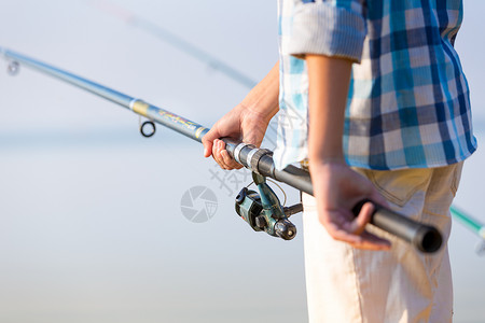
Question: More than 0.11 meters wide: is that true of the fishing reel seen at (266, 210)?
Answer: no

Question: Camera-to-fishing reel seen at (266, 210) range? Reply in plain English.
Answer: Approximately 1.60 meters.

